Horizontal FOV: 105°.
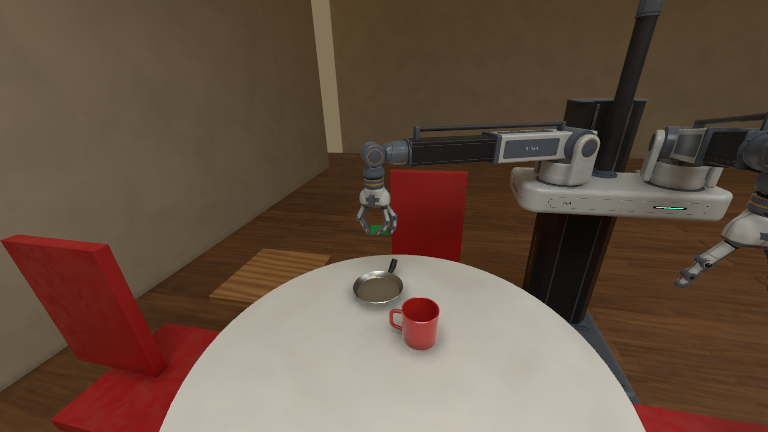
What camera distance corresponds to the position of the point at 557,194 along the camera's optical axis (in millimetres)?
965

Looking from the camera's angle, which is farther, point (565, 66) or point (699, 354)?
point (565, 66)

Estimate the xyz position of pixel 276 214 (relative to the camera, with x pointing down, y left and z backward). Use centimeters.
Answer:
(-1.8, 125.6, -343.8)

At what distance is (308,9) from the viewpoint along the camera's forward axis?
4244 mm

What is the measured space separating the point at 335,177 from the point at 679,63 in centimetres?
560.6

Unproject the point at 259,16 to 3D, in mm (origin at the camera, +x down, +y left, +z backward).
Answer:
(-2185, 1364, -3224)

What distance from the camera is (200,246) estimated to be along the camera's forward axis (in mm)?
2648

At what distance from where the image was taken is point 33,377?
156.3 centimetres

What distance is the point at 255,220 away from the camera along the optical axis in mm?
3302

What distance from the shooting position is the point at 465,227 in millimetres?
2988

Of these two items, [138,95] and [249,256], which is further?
[249,256]

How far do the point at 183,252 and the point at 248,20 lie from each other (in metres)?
2.428

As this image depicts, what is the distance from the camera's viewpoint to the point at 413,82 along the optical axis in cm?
547.0

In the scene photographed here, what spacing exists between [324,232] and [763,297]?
10.814ft

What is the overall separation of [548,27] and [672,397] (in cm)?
526.2

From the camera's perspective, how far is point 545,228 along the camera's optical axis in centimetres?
128.7

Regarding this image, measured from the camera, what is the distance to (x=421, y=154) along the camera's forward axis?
32.92 inches

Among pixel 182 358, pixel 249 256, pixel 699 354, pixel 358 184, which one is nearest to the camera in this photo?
pixel 182 358

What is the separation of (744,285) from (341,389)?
116.19 inches

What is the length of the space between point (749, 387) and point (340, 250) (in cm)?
251.9

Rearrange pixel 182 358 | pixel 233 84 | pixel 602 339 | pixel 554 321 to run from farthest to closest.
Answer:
pixel 233 84
pixel 602 339
pixel 182 358
pixel 554 321

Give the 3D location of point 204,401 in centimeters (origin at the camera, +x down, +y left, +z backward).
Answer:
(42.3, 40.9, -67.1)

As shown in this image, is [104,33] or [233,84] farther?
[233,84]
